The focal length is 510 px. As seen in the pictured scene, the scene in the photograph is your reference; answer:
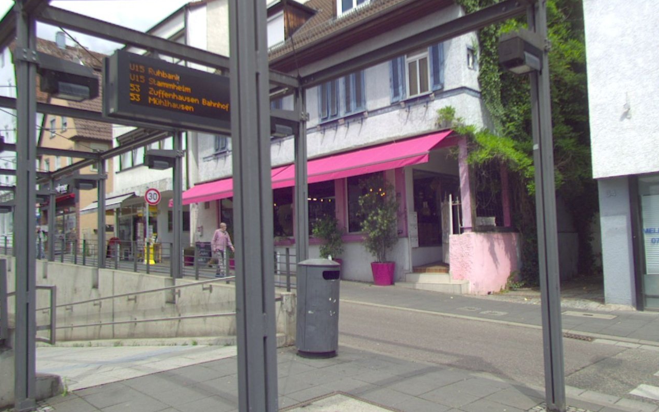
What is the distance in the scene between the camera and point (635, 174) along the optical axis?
9.72 metres

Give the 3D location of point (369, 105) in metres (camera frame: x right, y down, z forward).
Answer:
(1.15, -2.80, 14.72)

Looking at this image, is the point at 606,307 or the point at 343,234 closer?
the point at 606,307

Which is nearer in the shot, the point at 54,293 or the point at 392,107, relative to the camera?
the point at 54,293

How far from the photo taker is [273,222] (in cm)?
1800

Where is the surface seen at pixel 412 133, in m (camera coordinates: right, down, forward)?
(2.19, -1.83, 13.43)

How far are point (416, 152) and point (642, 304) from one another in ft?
17.8

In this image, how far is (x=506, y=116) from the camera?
13.4 m

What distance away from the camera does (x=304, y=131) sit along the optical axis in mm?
6259

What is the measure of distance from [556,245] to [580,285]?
979 cm

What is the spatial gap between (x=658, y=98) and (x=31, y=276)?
1446 centimetres

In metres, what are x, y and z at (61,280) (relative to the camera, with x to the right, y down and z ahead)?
(-5.91, 1.59, 11.51)

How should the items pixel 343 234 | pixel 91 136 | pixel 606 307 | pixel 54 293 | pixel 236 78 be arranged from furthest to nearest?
1. pixel 91 136
2. pixel 343 234
3. pixel 54 293
4. pixel 606 307
5. pixel 236 78

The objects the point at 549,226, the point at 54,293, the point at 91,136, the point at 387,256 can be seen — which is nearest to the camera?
the point at 549,226

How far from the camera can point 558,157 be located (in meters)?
4.05

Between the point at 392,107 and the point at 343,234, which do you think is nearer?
the point at 392,107

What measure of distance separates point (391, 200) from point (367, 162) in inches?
49.4

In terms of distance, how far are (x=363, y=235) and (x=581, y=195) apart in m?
6.75

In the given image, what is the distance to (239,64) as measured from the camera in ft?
6.68

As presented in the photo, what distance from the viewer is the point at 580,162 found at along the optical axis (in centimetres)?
1300

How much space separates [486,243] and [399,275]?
248 cm

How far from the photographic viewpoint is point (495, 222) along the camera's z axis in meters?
13.0

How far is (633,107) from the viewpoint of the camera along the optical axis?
9.64 meters
